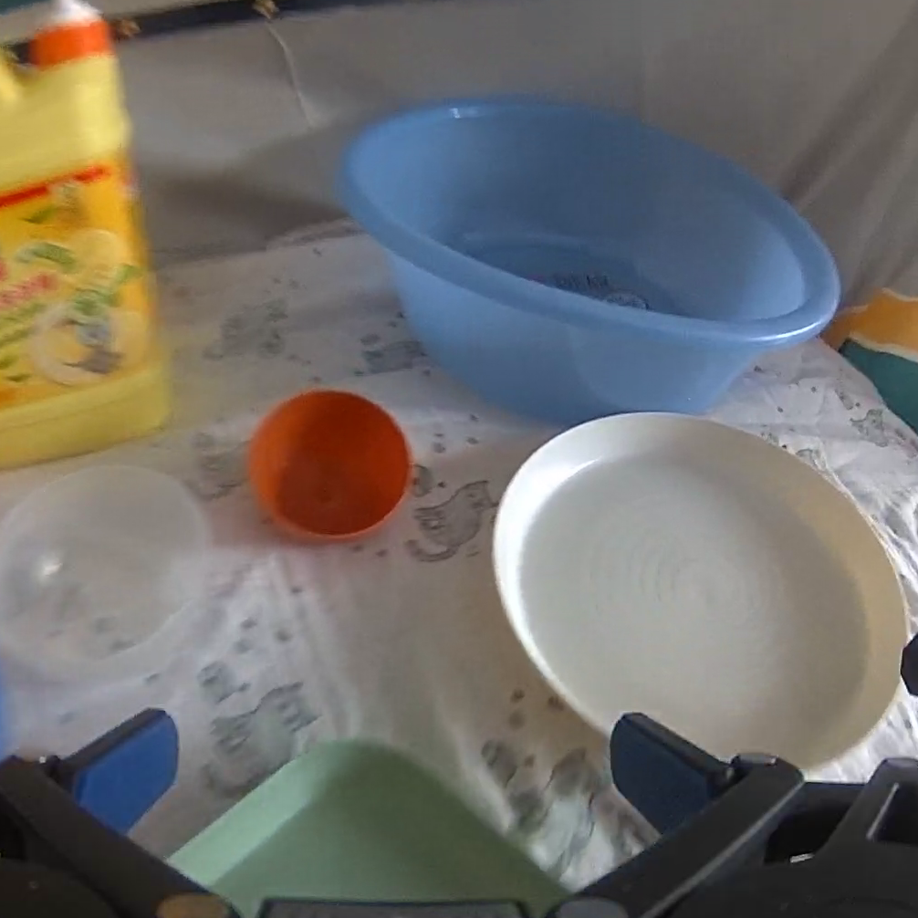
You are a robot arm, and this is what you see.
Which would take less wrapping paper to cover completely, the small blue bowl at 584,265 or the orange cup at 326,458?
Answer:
The orange cup.
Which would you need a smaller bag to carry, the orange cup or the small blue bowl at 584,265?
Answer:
The orange cup.
